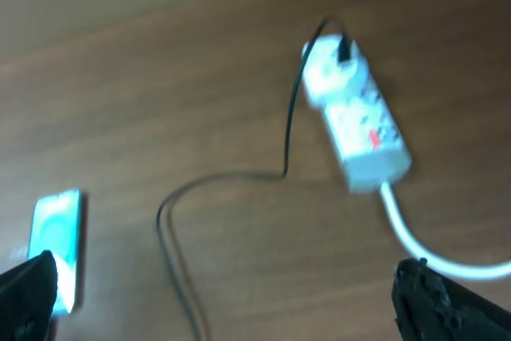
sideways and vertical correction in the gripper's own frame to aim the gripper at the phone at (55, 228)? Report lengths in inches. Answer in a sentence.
To line the gripper up with the phone at (55, 228) in its own frame, it should move 8.5 inches to the left and 8.0 inches down.

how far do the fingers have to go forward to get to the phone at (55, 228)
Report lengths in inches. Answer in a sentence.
Ignoring sideways offset, the phone at (55, 228) is ahead of the fingertips along the gripper's axis by 11.0 inches.

